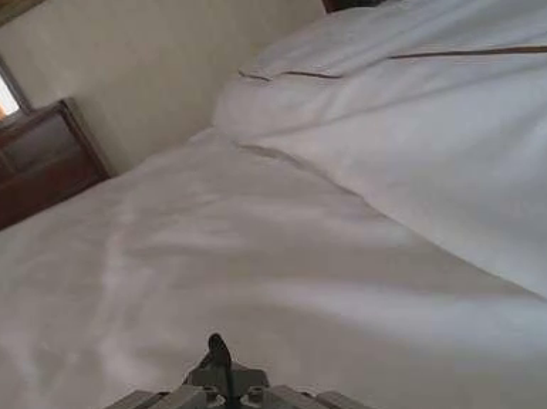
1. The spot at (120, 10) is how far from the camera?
Approximately 3.182 m
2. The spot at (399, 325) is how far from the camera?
Approximately 0.335 m
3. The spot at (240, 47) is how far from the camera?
Approximately 3.397 m
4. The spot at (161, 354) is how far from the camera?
Approximately 0.411 m
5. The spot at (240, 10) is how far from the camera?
Approximately 3.357 m
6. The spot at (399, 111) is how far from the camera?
Approximately 0.479 m
